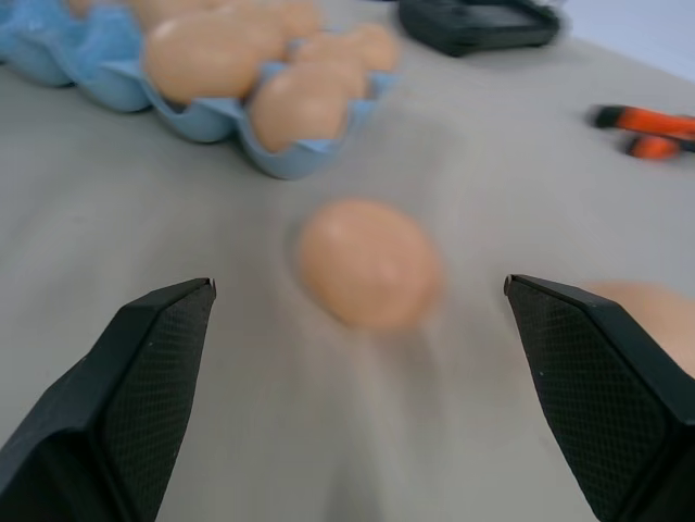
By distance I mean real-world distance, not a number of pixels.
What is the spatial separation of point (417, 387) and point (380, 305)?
1.25 inches

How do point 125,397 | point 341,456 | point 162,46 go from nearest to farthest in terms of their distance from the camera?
point 125,397, point 341,456, point 162,46

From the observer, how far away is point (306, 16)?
271mm

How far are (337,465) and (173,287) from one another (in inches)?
2.99

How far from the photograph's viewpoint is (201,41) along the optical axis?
202mm

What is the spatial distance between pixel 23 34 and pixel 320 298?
0.21m

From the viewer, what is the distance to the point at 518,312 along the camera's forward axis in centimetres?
9.9

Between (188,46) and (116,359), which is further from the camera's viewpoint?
(188,46)

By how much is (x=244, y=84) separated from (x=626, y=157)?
28.3 centimetres

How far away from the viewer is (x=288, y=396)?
0.14 meters

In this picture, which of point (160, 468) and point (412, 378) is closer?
point (160, 468)

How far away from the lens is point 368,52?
0.848ft

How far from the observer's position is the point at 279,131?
0.662 feet

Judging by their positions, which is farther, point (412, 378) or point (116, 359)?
point (412, 378)

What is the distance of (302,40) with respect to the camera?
0.25m

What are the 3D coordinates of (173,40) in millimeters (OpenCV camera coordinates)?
(-79, -103, 199)

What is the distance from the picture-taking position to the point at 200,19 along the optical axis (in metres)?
0.21

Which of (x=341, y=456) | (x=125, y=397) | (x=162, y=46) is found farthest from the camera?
(x=162, y=46)

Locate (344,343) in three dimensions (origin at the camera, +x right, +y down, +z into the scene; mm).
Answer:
(1, 30, 158)

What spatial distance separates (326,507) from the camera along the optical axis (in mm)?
119

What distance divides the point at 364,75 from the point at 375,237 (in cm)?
12.9

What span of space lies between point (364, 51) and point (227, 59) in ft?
0.29

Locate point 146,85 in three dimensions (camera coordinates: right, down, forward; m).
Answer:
(-0.097, -0.087, 0.211)
